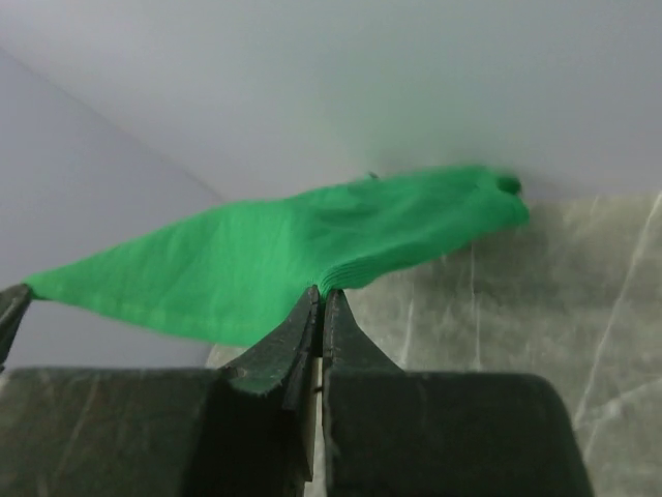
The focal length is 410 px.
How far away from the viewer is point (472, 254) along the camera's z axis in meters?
0.618

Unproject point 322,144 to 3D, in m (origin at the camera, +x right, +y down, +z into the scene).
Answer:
(-0.027, -0.161, 0.643)

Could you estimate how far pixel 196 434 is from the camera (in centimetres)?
3.1

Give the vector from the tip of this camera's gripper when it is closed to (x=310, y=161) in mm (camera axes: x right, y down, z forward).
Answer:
(-43, -165, 551)

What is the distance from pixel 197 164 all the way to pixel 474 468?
89.4 cm

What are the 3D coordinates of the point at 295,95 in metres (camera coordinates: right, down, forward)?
(-0.060, -0.207, 0.557)

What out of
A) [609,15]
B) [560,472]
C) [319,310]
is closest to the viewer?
[560,472]

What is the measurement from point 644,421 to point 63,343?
34.21 inches

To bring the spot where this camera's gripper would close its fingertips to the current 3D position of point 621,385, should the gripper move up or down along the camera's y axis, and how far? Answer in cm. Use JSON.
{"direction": "down", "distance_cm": 13.2}

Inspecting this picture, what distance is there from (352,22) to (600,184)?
1.245 ft

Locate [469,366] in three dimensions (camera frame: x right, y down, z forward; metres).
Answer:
(0.174, 0.160, 0.544)

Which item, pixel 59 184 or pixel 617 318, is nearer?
pixel 617 318

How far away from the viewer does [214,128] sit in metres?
0.699

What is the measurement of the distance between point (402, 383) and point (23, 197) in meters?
0.859

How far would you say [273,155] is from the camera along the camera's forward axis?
723mm

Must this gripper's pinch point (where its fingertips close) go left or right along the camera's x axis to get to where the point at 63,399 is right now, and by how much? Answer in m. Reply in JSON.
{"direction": "left", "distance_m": 0.017}

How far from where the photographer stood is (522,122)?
0.479 m

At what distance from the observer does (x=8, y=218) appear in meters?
0.674

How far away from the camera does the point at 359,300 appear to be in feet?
2.324

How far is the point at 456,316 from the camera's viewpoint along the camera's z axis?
0.588 m

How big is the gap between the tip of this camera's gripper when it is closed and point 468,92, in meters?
0.399

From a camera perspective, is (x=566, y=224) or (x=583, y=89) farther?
(x=566, y=224)

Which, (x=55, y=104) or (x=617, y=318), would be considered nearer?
(x=617, y=318)

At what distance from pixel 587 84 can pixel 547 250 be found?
225 millimetres

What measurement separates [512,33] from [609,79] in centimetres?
10.8

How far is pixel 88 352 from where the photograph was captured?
0.756 m

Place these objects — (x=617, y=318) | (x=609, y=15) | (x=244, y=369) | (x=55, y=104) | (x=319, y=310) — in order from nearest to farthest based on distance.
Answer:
(x=244, y=369), (x=319, y=310), (x=609, y=15), (x=617, y=318), (x=55, y=104)
